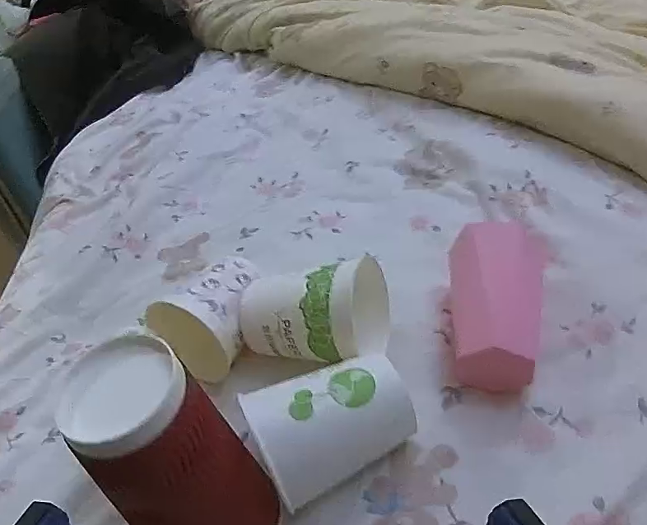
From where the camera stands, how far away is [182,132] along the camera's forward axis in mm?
641

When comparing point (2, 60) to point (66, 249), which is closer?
point (66, 249)

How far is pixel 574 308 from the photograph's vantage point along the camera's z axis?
0.315 metres

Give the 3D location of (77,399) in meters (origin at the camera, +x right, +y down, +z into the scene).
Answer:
(-0.101, 0.053, 0.184)

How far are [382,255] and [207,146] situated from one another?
0.986ft

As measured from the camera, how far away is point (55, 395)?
35.2 centimetres

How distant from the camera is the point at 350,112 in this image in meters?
0.601

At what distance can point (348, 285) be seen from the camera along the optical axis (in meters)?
0.285

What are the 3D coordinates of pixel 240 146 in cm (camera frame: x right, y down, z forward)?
(-9.4, -13.9, 58.4)

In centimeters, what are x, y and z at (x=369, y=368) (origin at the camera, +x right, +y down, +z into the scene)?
(2.4, 5.3, 25.4)

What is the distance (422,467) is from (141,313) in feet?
0.869

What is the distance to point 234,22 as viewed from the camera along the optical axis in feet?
2.917

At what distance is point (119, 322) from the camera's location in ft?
1.323

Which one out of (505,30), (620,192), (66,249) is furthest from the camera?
(505,30)

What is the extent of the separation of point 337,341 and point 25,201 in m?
0.536

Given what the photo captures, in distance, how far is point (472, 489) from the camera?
0.239 m

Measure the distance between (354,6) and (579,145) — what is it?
0.422 meters

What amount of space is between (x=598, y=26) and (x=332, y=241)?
0.473 m

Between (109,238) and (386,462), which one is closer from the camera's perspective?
(386,462)

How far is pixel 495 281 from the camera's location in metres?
0.289

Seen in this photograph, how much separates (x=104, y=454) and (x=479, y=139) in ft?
1.451

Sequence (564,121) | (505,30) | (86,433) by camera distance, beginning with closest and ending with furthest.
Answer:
(86,433) → (564,121) → (505,30)

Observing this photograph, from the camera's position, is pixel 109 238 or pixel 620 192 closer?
pixel 620 192
